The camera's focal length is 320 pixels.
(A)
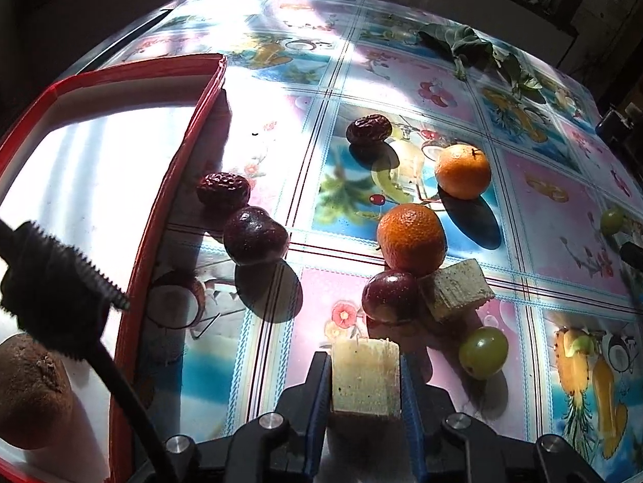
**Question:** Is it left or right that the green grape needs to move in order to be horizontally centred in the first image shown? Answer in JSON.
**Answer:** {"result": "left"}

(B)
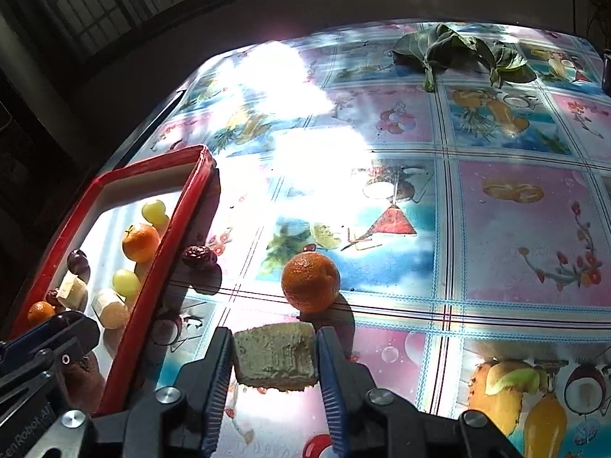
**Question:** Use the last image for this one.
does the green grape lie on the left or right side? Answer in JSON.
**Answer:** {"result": "left"}

